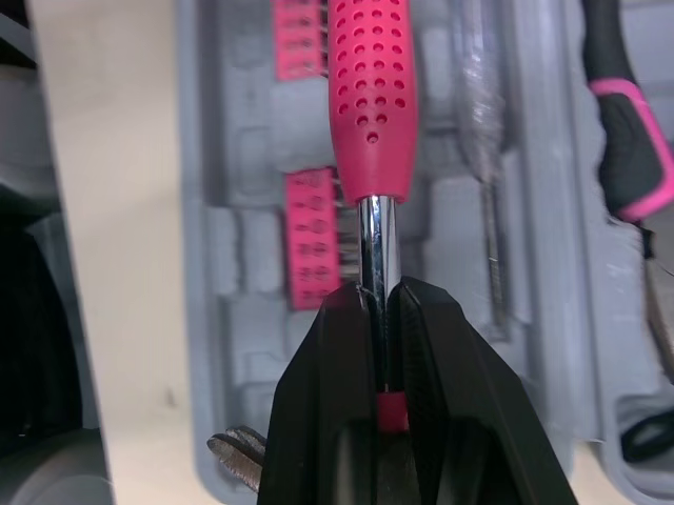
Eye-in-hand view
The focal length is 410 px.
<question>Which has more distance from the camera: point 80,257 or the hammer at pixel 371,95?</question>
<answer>Farther: point 80,257</answer>
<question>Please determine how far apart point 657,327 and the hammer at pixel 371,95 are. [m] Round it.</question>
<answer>Looks like 0.11 metres.</answer>
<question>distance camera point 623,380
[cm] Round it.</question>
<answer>Its depth is about 12 centimetres.</answer>
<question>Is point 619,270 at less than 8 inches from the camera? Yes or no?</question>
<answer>Yes</answer>
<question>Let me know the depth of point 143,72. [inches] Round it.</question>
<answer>It's about 7 inches away.</answer>
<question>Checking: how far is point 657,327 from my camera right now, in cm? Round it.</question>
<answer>The depth is 12 centimetres.</answer>
